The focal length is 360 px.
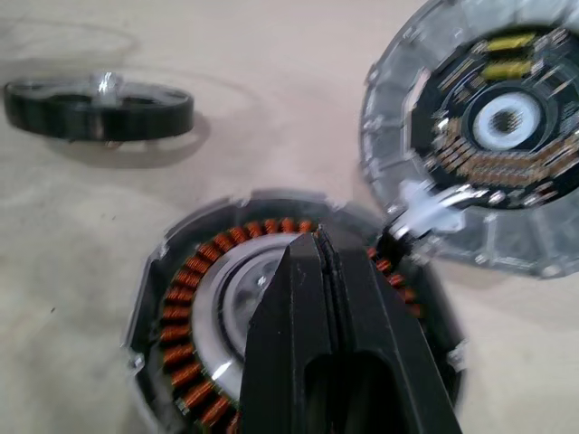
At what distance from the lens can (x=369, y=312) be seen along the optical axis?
61mm

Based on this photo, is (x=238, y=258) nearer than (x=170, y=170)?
Yes

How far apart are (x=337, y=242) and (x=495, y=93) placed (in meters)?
0.07

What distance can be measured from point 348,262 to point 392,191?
0.06 metres

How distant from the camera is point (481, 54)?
0.344 feet

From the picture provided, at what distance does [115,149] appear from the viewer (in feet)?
0.60

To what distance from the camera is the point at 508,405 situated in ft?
0.36

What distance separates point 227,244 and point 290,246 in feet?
0.11

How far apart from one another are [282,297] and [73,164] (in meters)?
0.15

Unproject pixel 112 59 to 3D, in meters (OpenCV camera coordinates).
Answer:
(-0.132, -0.121, 0.270)

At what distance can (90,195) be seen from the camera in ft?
0.52

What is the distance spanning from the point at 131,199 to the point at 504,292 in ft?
0.54

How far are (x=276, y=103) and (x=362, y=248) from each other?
18.2cm

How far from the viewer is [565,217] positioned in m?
0.09

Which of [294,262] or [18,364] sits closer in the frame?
[294,262]

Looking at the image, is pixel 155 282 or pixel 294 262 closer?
pixel 294 262

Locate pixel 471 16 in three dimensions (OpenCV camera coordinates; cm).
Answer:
(5.5, -5.9, 10.3)

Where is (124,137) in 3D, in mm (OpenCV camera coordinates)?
(-68, -33, 150)

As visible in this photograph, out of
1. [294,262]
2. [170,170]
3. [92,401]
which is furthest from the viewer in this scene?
[170,170]

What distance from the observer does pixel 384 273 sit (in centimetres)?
12.2

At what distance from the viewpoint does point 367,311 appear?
0.06m

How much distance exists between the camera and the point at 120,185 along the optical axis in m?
0.17

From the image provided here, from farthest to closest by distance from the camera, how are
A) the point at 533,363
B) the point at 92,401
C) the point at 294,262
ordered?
the point at 533,363 > the point at 92,401 > the point at 294,262
